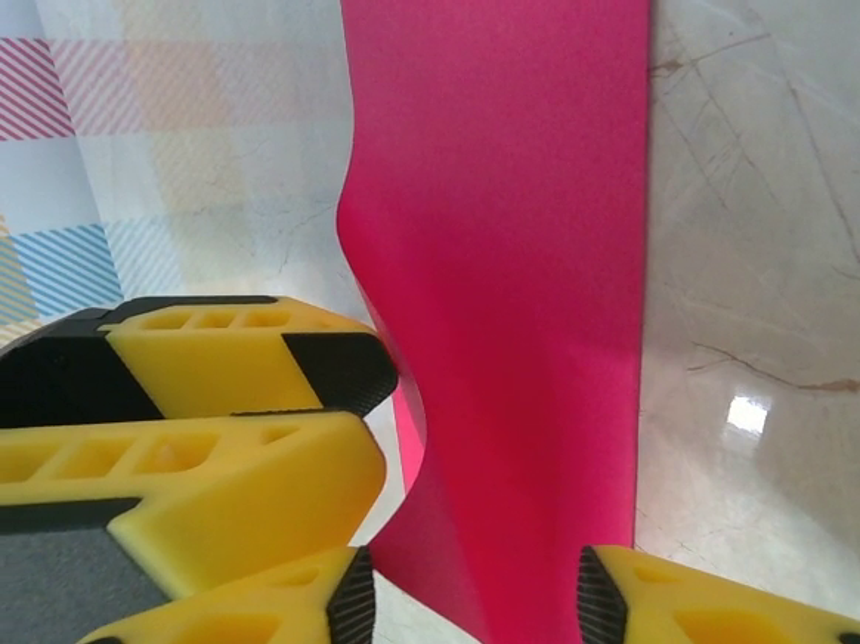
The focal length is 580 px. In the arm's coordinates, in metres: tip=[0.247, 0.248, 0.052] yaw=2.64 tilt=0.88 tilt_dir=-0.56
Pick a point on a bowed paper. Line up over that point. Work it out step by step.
Bowed paper: at (517, 222)
Going straight down, the gripper lands at: (637, 472)
Error right in the picture ~ -0.034 m
Error up in the picture ~ 0.046 m
Picture right, in the arm's axes = (cos(yaw), sin(yaw)) = (cos(2.64), sin(2.64)) = (-0.877, 0.481)
Picture up, in the arm's axes = (-sin(yaw), cos(yaw)) = (-0.481, -0.877)
Move = error right * picture right + error up * picture up = -0.034 * (-0.877, 0.481) + 0.046 * (-0.481, -0.877) = (0.008, -0.057) m
Target = tip + move = (0.247, 0.248) + (0.008, -0.057) = (0.255, 0.191) m
Length of the move = sqrt(0.008**2 + (-0.057)**2) = 0.058 m
Already lined up (within 0.02 m)? 0.058 >= 0.02, so no
